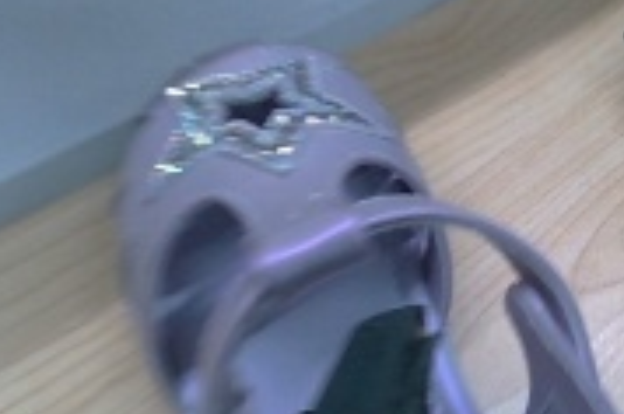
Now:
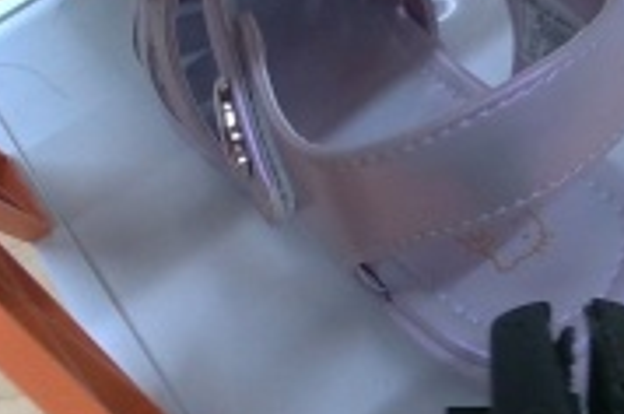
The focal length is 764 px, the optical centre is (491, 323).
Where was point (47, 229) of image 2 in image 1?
out of view
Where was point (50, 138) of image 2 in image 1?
out of view
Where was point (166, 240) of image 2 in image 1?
out of view
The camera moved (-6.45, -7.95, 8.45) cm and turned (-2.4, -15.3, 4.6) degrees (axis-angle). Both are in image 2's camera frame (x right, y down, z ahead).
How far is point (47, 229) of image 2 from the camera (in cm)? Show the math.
Match in image 1: out of view, so can't triangulate
Depth: about 18.7 cm
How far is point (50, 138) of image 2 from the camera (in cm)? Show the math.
Match in image 1: out of view, so can't triangulate
Depth: about 21.3 cm
